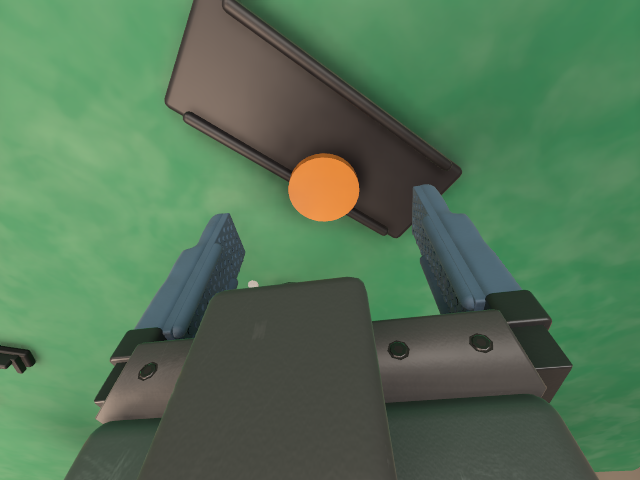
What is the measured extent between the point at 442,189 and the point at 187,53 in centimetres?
15.1

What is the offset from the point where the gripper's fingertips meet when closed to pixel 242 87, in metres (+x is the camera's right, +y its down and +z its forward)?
(-0.039, -0.065, -0.015)

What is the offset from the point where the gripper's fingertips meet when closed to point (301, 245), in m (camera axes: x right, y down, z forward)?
(-0.015, 0.014, 0.054)

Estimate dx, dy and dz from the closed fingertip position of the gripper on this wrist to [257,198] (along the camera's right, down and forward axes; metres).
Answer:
(-0.042, -0.017, 0.031)

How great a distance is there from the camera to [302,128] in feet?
0.51

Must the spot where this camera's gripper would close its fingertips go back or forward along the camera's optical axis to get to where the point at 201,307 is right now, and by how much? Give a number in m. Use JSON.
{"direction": "back", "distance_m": 0.042}

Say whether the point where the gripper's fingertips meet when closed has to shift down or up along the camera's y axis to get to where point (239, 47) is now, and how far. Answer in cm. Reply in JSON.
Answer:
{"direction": "up", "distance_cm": 7.8}

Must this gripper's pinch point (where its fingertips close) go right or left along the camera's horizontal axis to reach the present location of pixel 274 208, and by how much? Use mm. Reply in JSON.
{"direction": "left", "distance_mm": 31}

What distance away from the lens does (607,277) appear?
227 mm

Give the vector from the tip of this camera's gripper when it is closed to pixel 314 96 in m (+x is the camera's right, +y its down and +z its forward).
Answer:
(-0.004, -0.062, -0.012)

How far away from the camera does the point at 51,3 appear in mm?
131

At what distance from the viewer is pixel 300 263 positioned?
0.729 ft

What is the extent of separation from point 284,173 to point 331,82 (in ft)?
0.17

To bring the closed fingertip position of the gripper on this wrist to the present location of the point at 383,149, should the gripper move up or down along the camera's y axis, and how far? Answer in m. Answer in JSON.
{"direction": "up", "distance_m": 0.040}

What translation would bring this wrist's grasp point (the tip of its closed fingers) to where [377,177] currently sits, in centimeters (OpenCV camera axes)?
(3.2, -2.7, 1.3)

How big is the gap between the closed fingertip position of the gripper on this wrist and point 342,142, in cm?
4.5

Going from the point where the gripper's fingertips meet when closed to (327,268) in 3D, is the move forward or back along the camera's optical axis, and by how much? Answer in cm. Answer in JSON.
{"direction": "forward", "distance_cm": 6.7}

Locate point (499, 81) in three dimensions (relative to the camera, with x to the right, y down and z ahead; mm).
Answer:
(91, -80, 148)

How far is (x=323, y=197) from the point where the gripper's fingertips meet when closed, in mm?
17

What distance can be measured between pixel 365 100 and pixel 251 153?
6.5 cm
